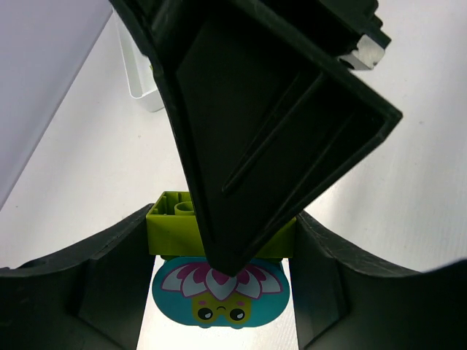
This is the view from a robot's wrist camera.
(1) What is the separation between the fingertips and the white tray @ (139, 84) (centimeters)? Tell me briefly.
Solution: Roughly 42cm.
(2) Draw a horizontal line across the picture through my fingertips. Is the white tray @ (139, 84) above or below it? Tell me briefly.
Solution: In the picture, the white tray @ (139, 84) is above the fingertips.
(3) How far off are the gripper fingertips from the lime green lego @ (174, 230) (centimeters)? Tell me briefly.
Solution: Around 4cm, I'd say.
